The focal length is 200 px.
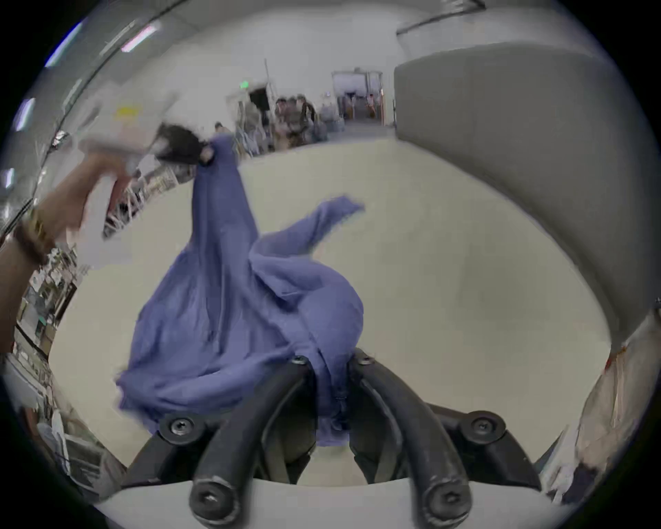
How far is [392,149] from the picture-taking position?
37.18 inches

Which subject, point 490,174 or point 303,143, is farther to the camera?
point 303,143

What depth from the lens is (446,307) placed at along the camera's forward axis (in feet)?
0.796

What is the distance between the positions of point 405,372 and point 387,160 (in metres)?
0.848

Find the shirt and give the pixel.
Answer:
[331,364]

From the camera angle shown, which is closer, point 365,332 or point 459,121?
point 365,332

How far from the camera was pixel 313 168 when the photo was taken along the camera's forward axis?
0.802 meters

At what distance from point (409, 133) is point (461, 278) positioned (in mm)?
1049

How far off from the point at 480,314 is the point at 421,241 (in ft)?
0.585

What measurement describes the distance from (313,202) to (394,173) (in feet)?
1.117

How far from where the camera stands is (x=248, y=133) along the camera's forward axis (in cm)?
285.4

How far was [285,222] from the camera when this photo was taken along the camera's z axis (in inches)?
18.53

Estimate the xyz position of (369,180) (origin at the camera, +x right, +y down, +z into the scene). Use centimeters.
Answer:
(13.0, -27.8, 60.3)

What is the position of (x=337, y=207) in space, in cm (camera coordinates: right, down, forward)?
(1.8, -14.5, 47.9)

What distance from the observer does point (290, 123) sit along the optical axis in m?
3.279

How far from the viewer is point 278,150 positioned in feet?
11.845

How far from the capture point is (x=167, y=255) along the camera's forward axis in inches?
18.29

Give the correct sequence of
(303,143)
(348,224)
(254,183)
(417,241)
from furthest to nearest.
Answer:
(303,143), (254,183), (348,224), (417,241)
